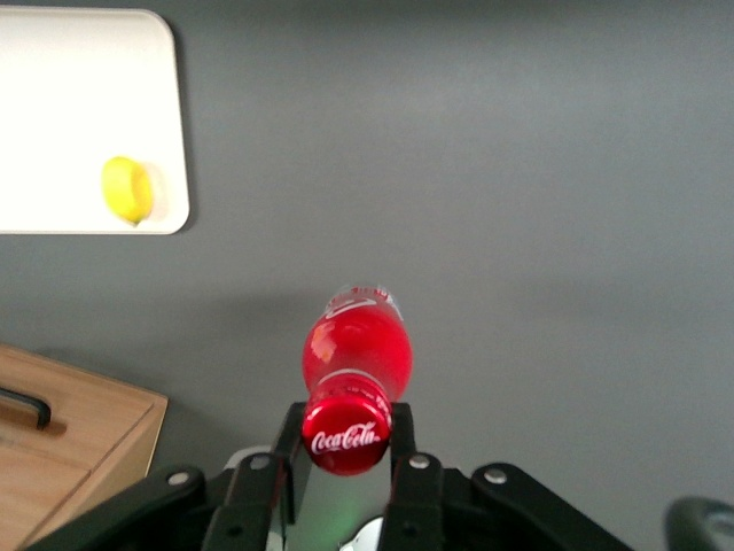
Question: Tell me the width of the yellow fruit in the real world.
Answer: Roughly 0.055 m.

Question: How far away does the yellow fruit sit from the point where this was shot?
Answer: Roughly 0.524 m.

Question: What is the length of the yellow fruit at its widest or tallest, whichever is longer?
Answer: Roughly 0.083 m.

